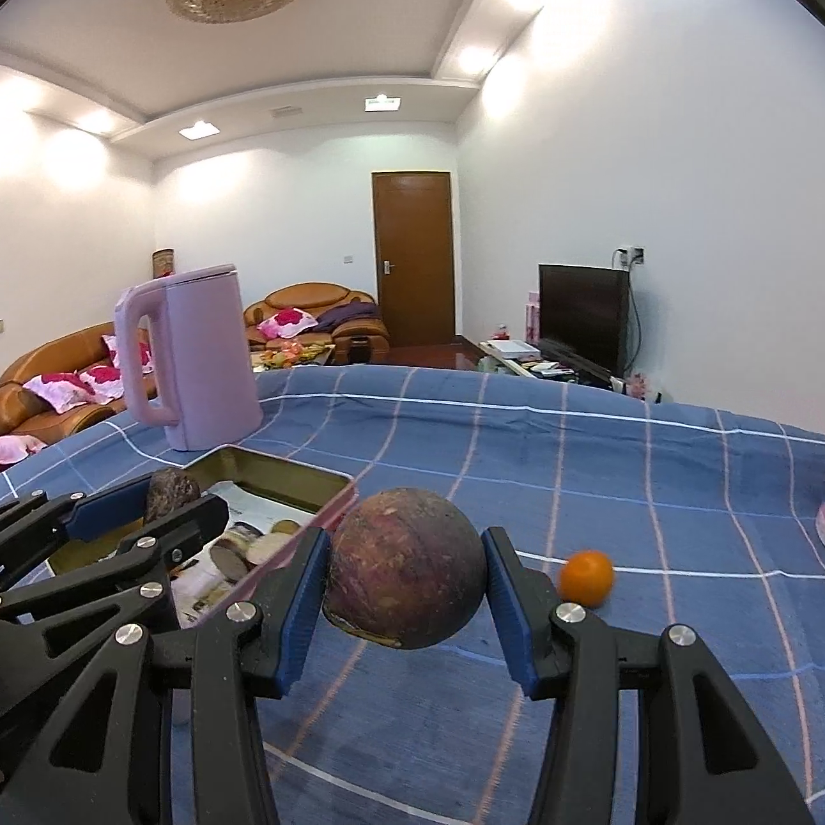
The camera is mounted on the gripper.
Okay, so there's the large purple-brown round fruit at column 406, row 581. Is the lilac kettle closer to the camera than that, or farther?
Answer:
farther
vertically in the picture, does the lilac kettle go down or up to reach the large purple-brown round fruit at column 406, row 581?
Answer:
down
Horizontally in the image, is the lilac kettle on the left or the right of the large purple-brown round fruit at column 406, row 581?
Answer:
left
Is the large purple-brown round fruit at column 406, row 581 narrow enough to grasp if the fingers open to 0.02m? True or false?
Answer:
false
